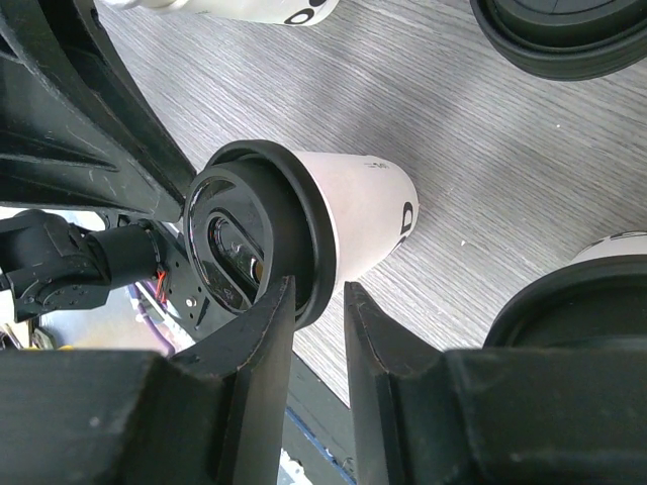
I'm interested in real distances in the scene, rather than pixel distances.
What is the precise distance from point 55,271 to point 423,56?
1.067ft

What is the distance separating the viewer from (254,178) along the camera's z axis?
154mm

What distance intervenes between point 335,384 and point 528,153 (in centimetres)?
22.7

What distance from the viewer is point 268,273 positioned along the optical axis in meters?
0.147

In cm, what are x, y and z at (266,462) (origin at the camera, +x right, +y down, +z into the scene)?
(-1.3, 4.7, 8.4)

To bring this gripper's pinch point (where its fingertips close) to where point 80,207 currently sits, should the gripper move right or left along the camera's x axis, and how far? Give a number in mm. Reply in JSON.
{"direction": "left", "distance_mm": 104}

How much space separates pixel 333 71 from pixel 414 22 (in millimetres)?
61

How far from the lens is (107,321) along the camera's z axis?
580 millimetres

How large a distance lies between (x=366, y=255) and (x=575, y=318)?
97mm

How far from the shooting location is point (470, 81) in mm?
213

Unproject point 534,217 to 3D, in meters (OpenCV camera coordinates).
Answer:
(0.111, -0.013, 0.209)

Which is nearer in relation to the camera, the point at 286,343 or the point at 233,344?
the point at 233,344

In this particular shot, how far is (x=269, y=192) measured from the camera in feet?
0.495

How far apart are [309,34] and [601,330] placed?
25.0 centimetres

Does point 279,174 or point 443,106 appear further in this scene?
point 443,106

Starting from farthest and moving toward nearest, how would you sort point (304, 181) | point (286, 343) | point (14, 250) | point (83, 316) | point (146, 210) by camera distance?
1. point (83, 316)
2. point (14, 250)
3. point (146, 210)
4. point (304, 181)
5. point (286, 343)

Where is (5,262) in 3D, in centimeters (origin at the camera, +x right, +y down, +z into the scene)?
(-25.7, 1.6, 31.5)

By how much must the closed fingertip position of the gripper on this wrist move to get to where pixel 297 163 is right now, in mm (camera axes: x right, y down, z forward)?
(-8, -49, 7)

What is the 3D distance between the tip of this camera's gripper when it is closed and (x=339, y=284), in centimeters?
2.1

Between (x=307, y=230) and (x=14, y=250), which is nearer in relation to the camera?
(x=307, y=230)

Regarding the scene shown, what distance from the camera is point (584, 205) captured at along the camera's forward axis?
0.194m

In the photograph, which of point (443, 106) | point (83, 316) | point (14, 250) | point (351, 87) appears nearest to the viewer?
point (443, 106)

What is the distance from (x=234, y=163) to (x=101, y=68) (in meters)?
0.066

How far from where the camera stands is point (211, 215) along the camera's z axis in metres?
0.169

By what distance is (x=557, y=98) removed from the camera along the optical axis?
0.626 ft

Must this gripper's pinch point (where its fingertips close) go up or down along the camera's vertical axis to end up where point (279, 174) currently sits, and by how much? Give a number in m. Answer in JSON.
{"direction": "up", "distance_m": 0.045}

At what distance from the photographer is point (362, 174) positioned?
194 millimetres
